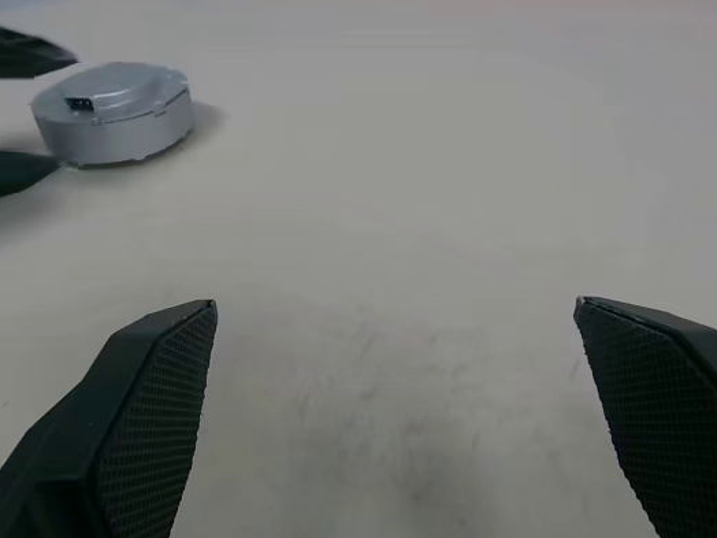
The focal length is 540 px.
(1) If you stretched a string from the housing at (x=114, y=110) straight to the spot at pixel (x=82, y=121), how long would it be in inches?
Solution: 0.7
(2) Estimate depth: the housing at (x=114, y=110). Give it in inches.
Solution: 10.8
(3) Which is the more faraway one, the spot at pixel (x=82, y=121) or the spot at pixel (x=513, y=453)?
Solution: spot at pixel (x=82, y=121)
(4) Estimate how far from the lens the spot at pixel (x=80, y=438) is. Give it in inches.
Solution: 2.3
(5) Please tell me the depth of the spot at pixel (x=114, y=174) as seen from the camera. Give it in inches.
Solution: 11.2
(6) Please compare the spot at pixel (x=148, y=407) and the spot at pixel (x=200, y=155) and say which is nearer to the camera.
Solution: spot at pixel (x=148, y=407)
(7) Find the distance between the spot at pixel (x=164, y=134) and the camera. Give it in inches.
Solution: 11.5
